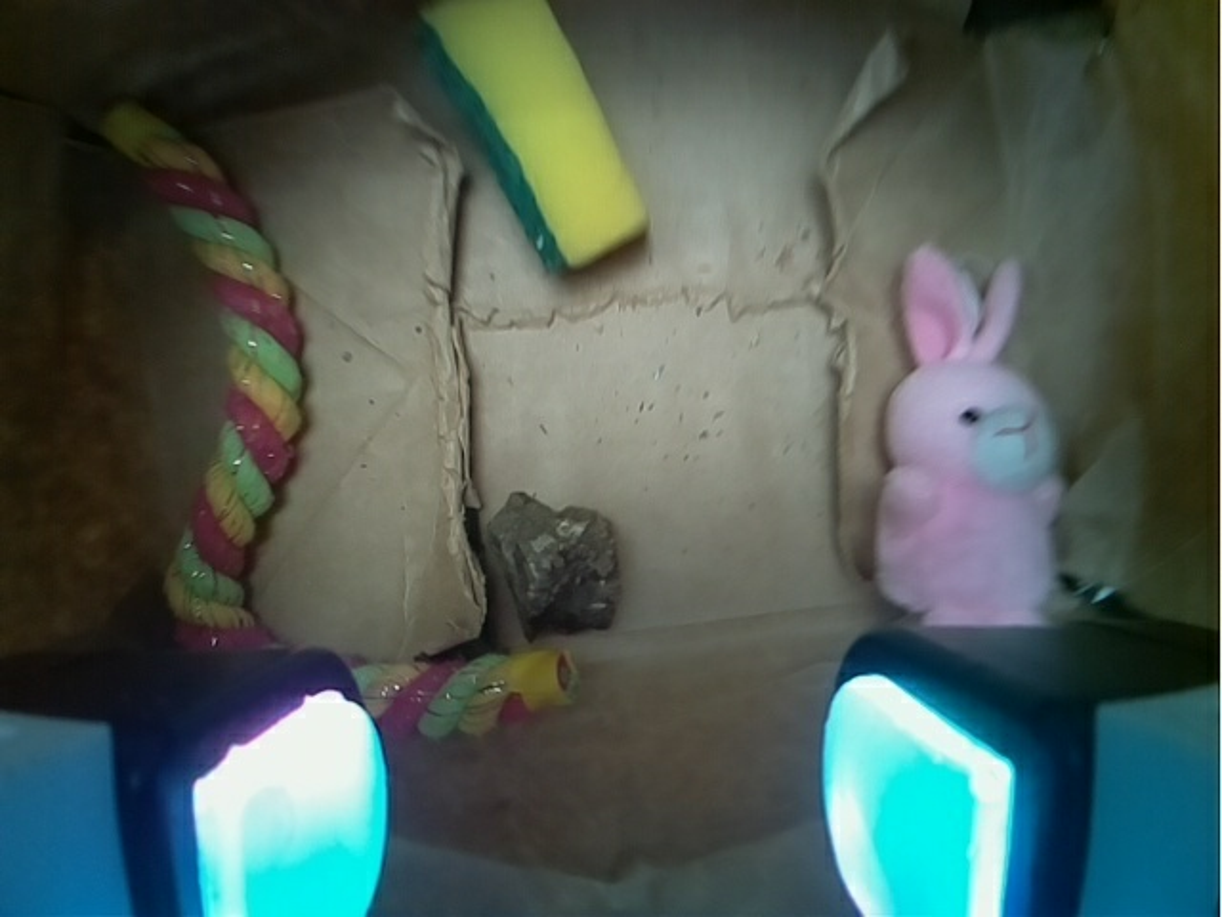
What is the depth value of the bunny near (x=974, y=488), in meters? 0.141 m
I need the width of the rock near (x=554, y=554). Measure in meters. 0.032 m
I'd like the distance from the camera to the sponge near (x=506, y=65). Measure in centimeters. 13.5 cm
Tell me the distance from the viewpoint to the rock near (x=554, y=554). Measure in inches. 6.3 in
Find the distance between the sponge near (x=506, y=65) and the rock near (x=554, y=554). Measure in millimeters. 114 mm
